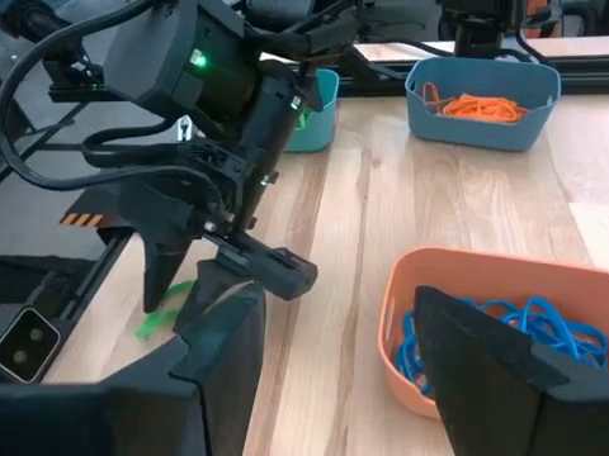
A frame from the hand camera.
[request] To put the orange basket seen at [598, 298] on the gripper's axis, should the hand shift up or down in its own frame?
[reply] Down
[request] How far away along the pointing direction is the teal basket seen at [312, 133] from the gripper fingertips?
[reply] About 37.5 centimeters
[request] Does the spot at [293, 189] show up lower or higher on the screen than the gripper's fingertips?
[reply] Higher
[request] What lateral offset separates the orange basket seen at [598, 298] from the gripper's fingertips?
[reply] Right: 17.9 centimeters
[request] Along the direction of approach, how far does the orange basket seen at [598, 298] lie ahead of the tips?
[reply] About 13.6 centimeters
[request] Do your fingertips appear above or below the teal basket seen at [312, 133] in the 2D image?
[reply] Below
